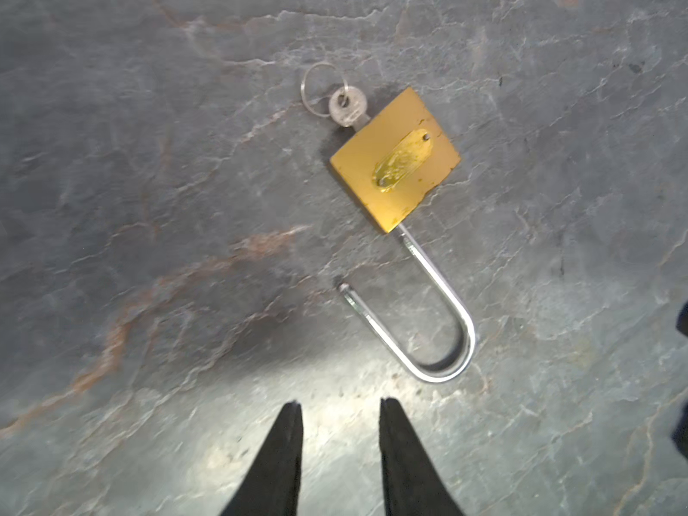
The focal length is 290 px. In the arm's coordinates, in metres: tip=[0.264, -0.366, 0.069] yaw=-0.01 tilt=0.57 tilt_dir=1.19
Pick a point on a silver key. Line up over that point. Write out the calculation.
Silver key: pixel (346, 106)
Spot straight below the gripper: (308, 368)
Error right in the image ≈ 0.018 m
Error up in the image ≈ 0.125 m
Image right, in the arm's axes = (cos(yaw), sin(yaw)) = (cos(-0.01), sin(-0.01)) = (1.000, -0.010)
Image up, in the arm's axes = (-sin(yaw), cos(yaw)) = (0.010, 1.000)
Move = error right * image right + error up * image up = 0.018 * (1.000, -0.010) + 0.125 * (0.010, 1.000) = (0.019, 0.125) m
New position = tip + move = (0.264, -0.366) + (0.019, 0.125) = (0.283, -0.241) m
Length of the move = sqrt(0.019^2 + 0.125^2) = 0.126 m
Lined up before the move (within 0.02 m)? 0.126 >= 0.02, so no
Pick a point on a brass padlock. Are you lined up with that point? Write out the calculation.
Brass padlock: pixel (397, 158)
Spot straight below the gripper: (308, 368)
Error right in the image ≈ 0.041 m
Error up in the image ≈ 0.098 m
Image right, in the arm's axes = (cos(yaw), sin(yaw)) = (cos(-0.01), sin(-0.01)) = (1.000, -0.010)
Image up, in the arm's axes = (-sin(yaw), cos(yaw)) = (0.010, 1.000)
Move = error right * image right + error up * image up = 0.041 * (1.000, -0.010) + 0.098 * (0.010, 1.000) = (0.042, 0.098) m
New position = tip + move = (0.264, -0.366) + (0.042, 0.098) = (0.306, -0.268) m
Length of the move = sqrt(0.042^2 + 0.098^2) = 0.107 m
Lined up (within 0.02 m)? 0.107 >= 0.02, so no
